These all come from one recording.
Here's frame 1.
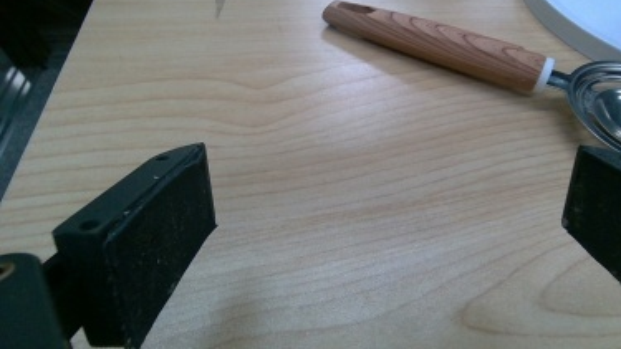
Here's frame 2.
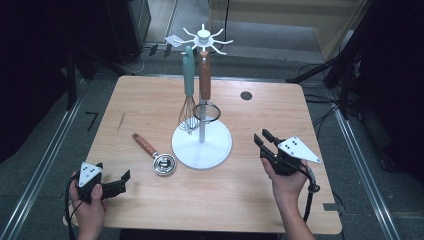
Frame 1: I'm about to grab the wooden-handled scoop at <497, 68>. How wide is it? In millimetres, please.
19 millimeters

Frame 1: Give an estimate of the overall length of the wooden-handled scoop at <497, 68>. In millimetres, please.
120 millimeters

